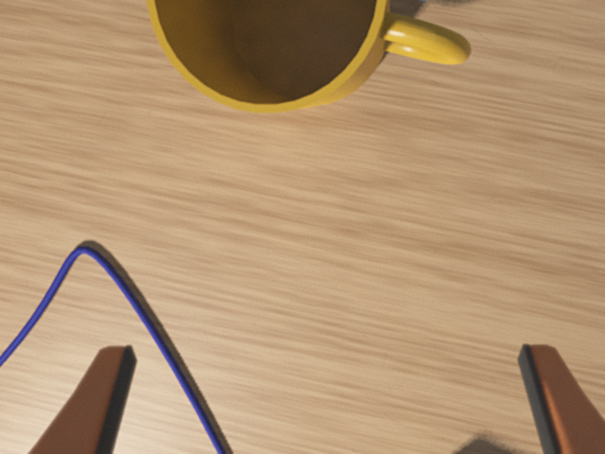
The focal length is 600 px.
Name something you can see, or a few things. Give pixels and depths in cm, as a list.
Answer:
- mug (290, 47): 31.7 cm

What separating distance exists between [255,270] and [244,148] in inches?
2.75

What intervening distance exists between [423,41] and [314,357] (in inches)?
7.99

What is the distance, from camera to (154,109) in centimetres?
33.9

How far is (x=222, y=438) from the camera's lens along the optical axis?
1.240 feet

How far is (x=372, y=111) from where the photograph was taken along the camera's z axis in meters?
0.321

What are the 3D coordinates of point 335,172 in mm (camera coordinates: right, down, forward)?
(18, -30, 331)

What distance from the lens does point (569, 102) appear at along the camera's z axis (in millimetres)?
305

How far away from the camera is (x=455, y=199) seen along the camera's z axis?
0.325 m

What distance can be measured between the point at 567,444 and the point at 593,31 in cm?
26.9

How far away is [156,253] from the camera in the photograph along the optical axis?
358 mm

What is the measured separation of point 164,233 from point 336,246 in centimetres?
10.0

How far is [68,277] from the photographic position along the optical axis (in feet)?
1.213

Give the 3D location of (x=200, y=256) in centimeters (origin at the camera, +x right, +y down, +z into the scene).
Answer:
(-5.9, 1.7, 35.4)

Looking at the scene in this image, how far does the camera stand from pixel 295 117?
12.92 inches
